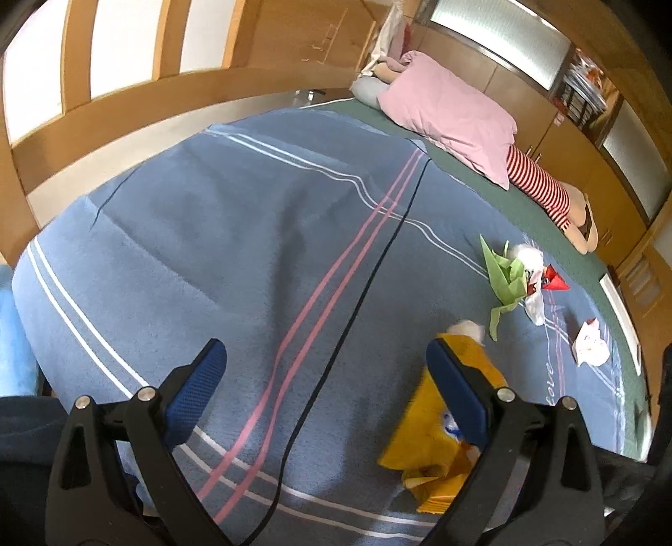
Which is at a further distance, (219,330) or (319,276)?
(319,276)

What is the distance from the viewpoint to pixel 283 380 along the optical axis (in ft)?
0.51

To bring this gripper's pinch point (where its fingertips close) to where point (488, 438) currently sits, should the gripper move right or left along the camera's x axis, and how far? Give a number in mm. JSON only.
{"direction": "right", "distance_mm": 49}

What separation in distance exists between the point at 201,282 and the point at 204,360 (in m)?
0.11

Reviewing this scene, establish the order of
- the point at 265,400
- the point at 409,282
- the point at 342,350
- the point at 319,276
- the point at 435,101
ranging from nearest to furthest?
the point at 265,400 < the point at 342,350 < the point at 319,276 < the point at 409,282 < the point at 435,101

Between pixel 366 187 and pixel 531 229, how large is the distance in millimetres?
560

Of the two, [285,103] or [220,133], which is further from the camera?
[285,103]

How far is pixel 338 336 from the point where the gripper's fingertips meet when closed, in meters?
0.06

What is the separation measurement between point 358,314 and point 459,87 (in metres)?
0.96

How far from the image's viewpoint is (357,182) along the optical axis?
31.6cm

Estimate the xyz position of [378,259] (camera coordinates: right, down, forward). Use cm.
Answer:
(5.3, -1.1, 25.5)

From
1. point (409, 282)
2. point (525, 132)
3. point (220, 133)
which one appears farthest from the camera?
point (525, 132)

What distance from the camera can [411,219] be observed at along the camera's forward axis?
32.6 centimetres

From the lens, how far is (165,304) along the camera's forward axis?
161 millimetres

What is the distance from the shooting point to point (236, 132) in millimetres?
346

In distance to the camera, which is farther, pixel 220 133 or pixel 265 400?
pixel 220 133

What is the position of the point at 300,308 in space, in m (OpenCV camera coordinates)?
(-0.019, 0.029, 0.195)

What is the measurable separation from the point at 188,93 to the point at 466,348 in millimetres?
478

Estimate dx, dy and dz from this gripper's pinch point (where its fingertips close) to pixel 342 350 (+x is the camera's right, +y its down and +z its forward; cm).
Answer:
(1.2, 2.4, 5.3)

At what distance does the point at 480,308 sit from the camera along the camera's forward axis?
0.850 ft

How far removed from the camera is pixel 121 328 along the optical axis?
0.14m

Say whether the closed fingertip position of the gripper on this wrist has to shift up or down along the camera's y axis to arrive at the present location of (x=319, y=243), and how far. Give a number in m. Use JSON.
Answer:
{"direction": "up", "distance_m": 0.060}

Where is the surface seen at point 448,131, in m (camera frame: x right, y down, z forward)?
(0.366, -0.414, 0.625)

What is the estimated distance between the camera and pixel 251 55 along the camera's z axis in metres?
0.34

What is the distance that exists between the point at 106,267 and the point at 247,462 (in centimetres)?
18.5

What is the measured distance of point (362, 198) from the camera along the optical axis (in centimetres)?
31.1

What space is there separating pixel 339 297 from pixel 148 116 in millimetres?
360
